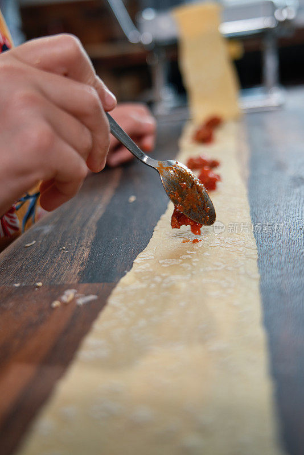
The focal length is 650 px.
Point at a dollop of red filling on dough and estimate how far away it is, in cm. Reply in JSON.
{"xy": [207, 130], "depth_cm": 63.2}
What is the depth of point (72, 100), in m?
0.33
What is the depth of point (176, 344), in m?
0.29
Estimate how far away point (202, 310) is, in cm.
31.1
